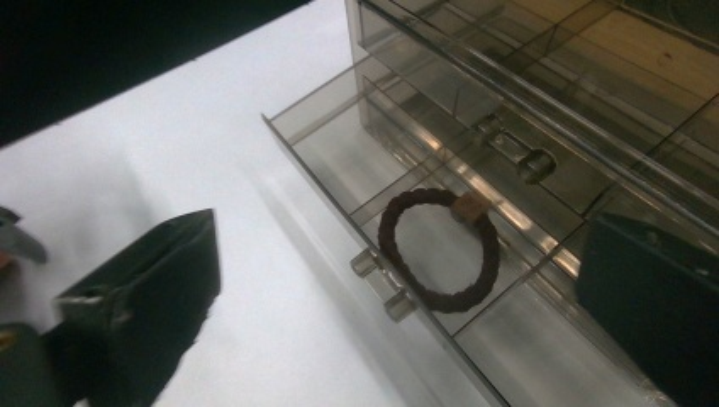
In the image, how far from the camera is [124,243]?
0.804 feet

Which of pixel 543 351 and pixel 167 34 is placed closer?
pixel 543 351

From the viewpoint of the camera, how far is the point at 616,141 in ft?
0.412

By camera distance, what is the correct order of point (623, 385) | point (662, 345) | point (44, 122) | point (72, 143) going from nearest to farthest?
point (662, 345) → point (623, 385) → point (72, 143) → point (44, 122)

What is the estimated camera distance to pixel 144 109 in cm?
31.2

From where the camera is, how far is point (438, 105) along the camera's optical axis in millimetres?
183

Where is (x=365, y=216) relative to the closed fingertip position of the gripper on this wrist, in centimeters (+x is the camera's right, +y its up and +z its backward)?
(-0.6, 0.0, -7.5)

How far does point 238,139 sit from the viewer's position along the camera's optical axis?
0.283 m

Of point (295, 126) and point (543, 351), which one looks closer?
point (543, 351)

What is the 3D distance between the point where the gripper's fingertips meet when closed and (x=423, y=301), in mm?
64

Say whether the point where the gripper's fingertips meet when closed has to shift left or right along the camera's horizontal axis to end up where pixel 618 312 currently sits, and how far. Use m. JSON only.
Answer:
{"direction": "right", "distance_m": 0.045}

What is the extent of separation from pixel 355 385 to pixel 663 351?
150mm

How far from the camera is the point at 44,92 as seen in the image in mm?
332

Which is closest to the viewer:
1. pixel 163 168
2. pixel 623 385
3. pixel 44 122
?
pixel 623 385

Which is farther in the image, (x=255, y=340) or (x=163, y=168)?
(x=163, y=168)

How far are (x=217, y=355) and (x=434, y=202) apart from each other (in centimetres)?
14.4

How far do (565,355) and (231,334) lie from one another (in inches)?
7.00

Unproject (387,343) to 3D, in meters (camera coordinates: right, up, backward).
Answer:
(0.015, -0.075, -0.197)

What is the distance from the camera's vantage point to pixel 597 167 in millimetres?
128

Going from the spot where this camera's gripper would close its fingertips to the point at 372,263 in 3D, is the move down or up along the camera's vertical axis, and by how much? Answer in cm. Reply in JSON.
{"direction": "down", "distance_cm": 2.1}

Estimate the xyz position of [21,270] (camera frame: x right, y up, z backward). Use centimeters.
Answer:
(-22.4, -4.5, -24.2)

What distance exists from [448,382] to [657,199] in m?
0.124

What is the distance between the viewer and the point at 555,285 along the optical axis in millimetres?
196

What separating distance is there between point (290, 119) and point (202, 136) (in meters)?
0.112

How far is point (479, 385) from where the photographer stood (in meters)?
0.143

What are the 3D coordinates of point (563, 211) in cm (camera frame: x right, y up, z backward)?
(8.6, -0.3, -15.4)

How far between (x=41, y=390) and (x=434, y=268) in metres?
0.189
